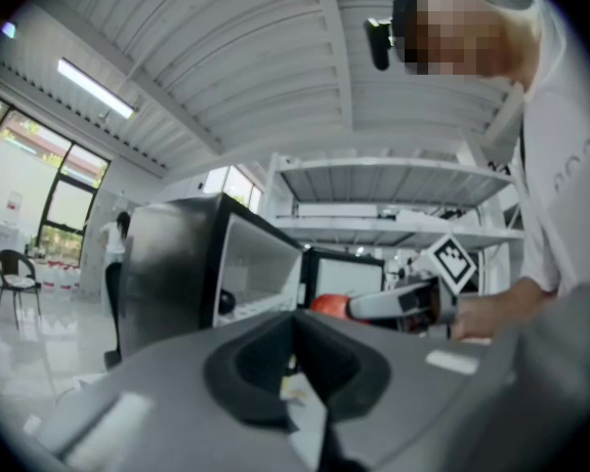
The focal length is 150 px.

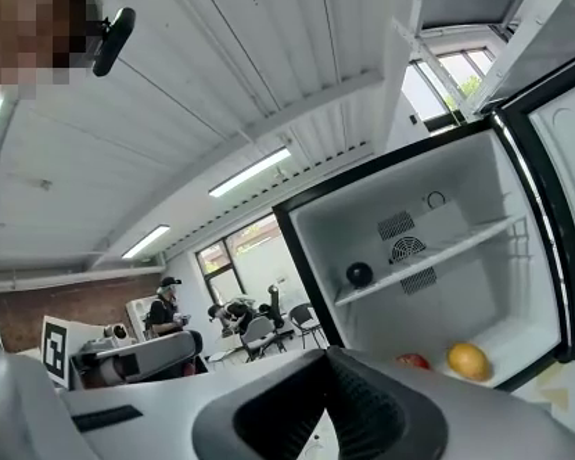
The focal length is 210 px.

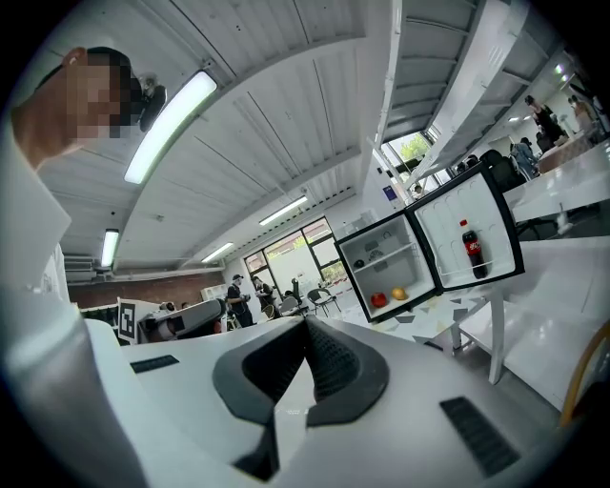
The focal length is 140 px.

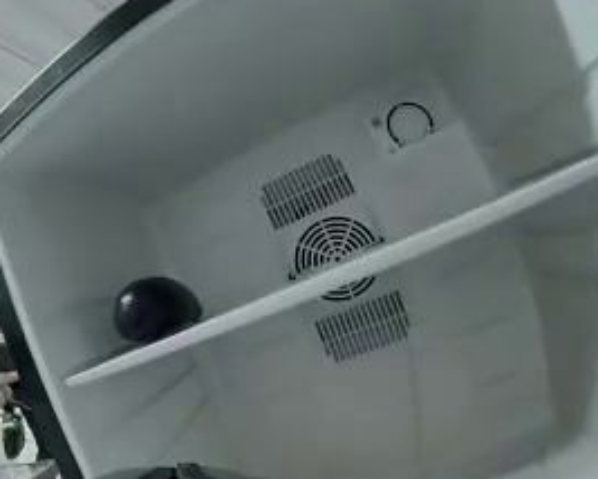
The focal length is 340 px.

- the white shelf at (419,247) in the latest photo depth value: 6.1 inches
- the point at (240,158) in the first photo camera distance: 84.3 inches
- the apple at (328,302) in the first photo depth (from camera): 6.9 inches
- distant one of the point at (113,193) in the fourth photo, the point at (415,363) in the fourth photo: The point at (415,363) in the fourth photo
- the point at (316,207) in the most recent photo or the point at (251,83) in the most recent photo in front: The point at (251,83) in the most recent photo
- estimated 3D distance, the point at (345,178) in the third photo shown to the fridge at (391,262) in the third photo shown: 131.0 inches
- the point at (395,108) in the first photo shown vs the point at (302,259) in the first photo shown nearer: The point at (302,259) in the first photo shown
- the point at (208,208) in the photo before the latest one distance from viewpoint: 93.3 inches
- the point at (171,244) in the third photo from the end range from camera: 174.2 inches
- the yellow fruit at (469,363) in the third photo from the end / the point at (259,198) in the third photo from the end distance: 160.2 inches
